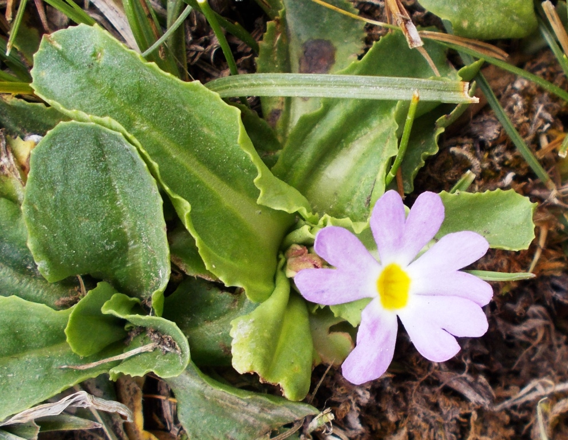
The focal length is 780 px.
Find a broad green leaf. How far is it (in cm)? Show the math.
Position in the image: (178, 149)
Edge pixels: (62, 30), (277, 250)
Size in the image = sqrt((277 - 62)**2 + (250 - 30)**2) = 308 px
Real size ~ 3.0 cm
Distance from the camera = focal length * real size / size in the image = 780 * 3.0 / 308 = 7.6 cm
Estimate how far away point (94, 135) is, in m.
0.07
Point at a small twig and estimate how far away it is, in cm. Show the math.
Position in the image: (115, 358)
Edge pixels: (59, 367), (158, 345)
Size in the image = sqrt((158 - 59)**2 + (367 - 345)**2) = 101 px
Real size ~ 1.0 cm
Distance from the camera = focal length * real size / size in the image = 780 * 1.0 / 101 = 7.7 cm
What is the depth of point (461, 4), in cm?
8.4
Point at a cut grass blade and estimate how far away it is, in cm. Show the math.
Position in the image: (340, 87)
Edge pixels: (205, 85), (476, 98)
Size in the image = sqrt((476 - 205)**2 + (98 - 85)**2) = 271 px
Real size ~ 2.8 cm
Distance from the camera = focal length * real size / size in the image = 780 * 2.8 / 271 = 8.1 cm
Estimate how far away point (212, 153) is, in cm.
7.8
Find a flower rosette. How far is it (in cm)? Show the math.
Position in the image: (402, 283)
Edge pixels: (294, 278), (492, 289)
Size in the image = sqrt((492 - 294)**2 + (289 - 278)**2) = 198 px
Real size ~ 1.8 cm
Distance from the camera = focal length * real size / size in the image = 780 * 1.8 / 198 = 7.1 cm
